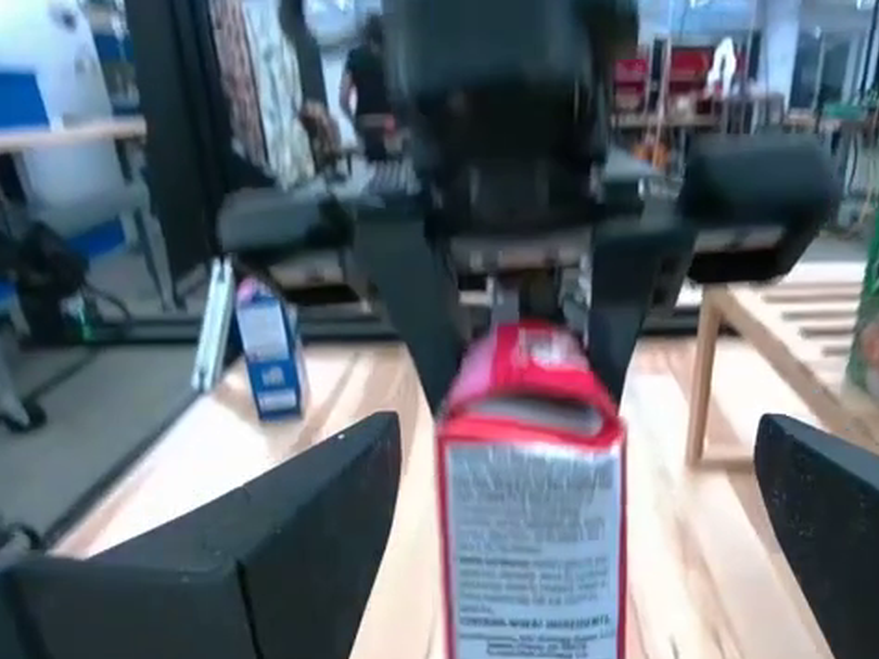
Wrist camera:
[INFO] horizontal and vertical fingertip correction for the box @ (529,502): Left by 10 millimeters, then down by 4 millimeters.
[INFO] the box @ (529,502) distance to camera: 99 millimeters.
